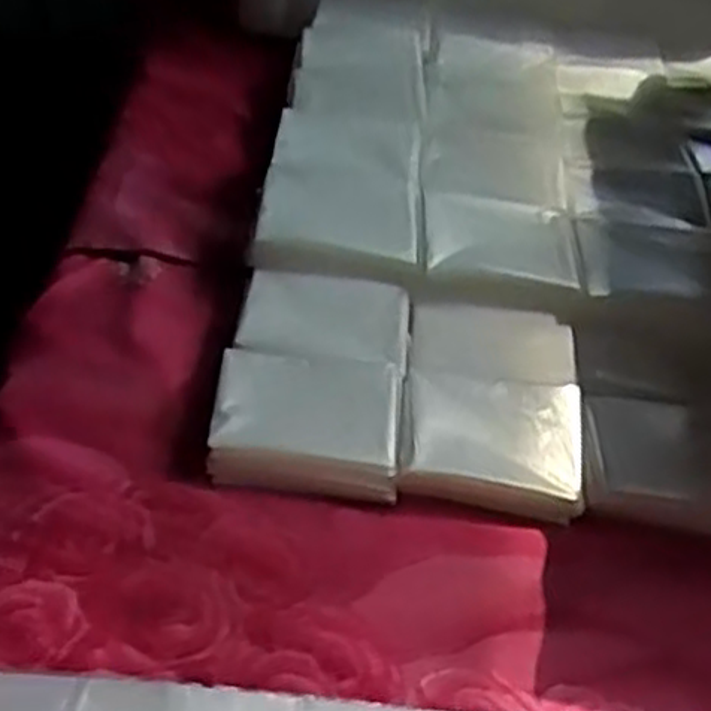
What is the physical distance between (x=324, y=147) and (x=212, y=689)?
0.342 m

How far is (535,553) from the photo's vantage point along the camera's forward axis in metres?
0.448

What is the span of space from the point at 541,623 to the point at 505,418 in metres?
0.100

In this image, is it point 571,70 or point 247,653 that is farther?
point 571,70

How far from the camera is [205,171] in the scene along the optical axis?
640 mm

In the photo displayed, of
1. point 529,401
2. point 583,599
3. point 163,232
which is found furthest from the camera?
point 163,232

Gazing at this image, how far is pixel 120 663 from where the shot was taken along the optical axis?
385mm

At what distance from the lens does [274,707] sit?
378 mm

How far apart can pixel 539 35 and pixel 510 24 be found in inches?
0.93

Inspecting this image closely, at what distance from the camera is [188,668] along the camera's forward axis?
15.24 inches

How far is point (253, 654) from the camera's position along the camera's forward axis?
1.303 ft

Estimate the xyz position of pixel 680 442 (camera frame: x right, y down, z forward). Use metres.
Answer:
(0.162, 0.044, 0.497)

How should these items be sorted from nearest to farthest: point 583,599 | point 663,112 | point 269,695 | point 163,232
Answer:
point 269,695 → point 583,599 → point 163,232 → point 663,112

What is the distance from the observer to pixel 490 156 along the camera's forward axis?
23.45 inches

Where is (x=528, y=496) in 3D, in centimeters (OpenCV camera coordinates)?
(7.9, 6.5, 45.4)

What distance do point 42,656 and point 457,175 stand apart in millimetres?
362

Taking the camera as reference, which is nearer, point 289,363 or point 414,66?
point 289,363

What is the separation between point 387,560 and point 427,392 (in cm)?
9.4

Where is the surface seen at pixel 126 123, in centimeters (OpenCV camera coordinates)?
(-16.4, -16.5, 70.7)

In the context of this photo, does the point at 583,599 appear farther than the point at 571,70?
No

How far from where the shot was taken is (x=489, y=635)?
415 millimetres

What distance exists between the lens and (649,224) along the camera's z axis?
22.85 inches
